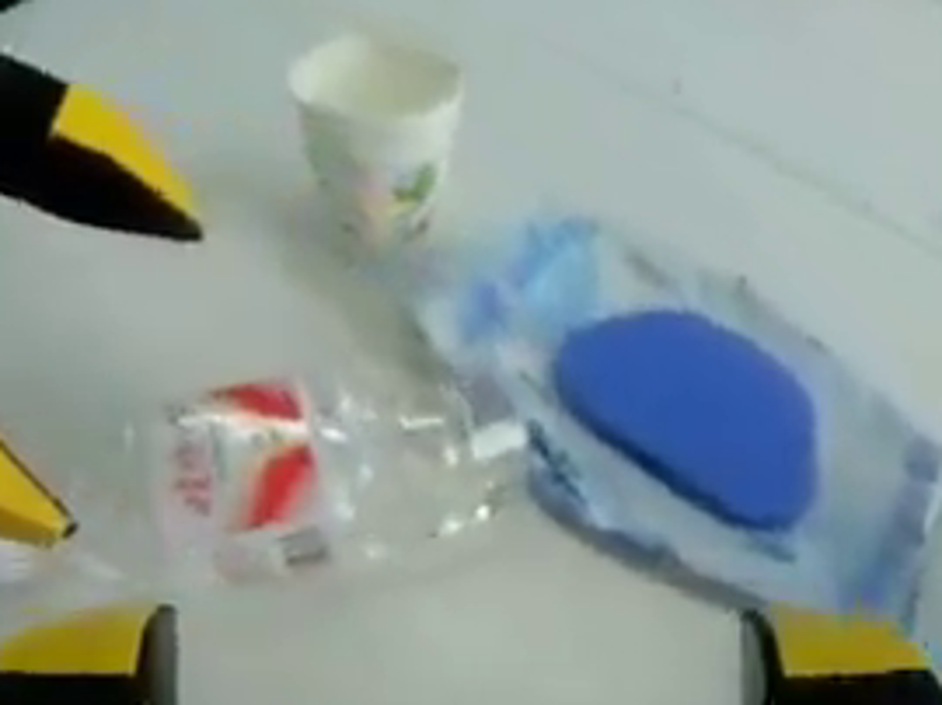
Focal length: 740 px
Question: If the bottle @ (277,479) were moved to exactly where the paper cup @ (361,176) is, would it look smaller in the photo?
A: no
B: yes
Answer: B

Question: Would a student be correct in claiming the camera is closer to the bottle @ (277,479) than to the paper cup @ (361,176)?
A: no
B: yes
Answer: B

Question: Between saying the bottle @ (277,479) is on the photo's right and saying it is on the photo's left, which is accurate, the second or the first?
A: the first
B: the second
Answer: B

